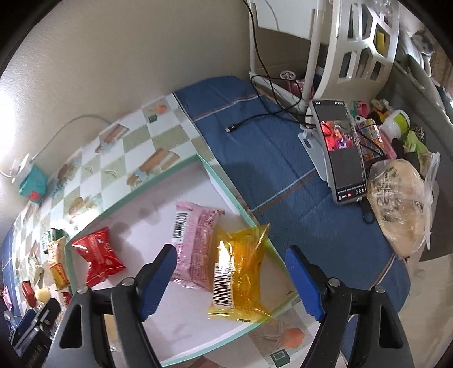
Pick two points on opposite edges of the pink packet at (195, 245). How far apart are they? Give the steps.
Actual size ≈ 4.4 cm
Endpoints: (171, 242), (210, 248)
Size in the image = √((210 - 171)² + (248 - 242)²) = 39 px
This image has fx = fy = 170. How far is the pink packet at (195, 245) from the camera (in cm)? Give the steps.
Distance = focal length × actual size / size in the image = 170 × 4.4 / 39 = 19.2 cm
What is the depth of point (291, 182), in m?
0.251
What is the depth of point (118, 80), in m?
0.283
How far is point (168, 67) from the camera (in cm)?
33.0
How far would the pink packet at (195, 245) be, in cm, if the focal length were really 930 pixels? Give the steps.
Distance = focal length × actual size / size in the image = 930 × 4.4 / 39 = 104.9 cm
